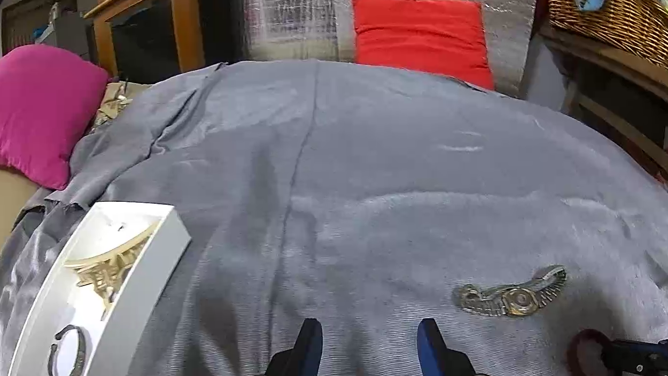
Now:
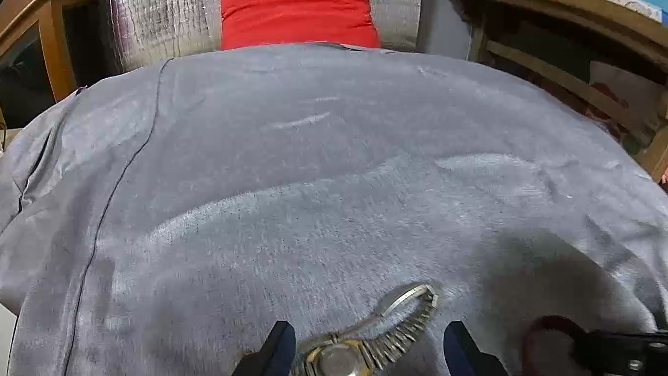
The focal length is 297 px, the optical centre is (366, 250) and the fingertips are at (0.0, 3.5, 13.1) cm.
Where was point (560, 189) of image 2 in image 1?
[632, 233]
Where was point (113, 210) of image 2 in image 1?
[302, 176]
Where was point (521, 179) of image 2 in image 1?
[607, 221]
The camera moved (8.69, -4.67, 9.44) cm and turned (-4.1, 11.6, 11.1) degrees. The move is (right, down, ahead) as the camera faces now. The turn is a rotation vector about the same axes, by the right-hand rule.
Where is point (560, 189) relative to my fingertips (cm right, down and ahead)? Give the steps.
Same point in image 1: (632, 233)
Lens distortion: too large to triangulate
Depth by eye ≈ 22.9 cm
Right of the camera ≈ 18.0 cm
Down from the camera ≈ -5.7 cm
From the fingertips = (right, down, depth) − fingertips = (18.0, -5.7, 22.9) − (0.0, 3.5, 13.1) = (18.0, -9.2, 9.8) cm
Would closing now pinch that exact spot? no
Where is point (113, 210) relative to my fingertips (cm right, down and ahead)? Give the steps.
Same point in image 1: (302, 176)
Lens distortion: too large to triangulate
Depth by eye ≈ 20.3 cm
Right of the camera ≈ -24.1 cm
Down from the camera ≈ -3.8 cm
From the fingertips = (right, down, depth) − fingertips = (-24.1, -3.8, 20.3) − (0.0, 3.5, 13.1) = (-24.1, -7.3, 7.2) cm
Would closing now pinch that exact spot? no
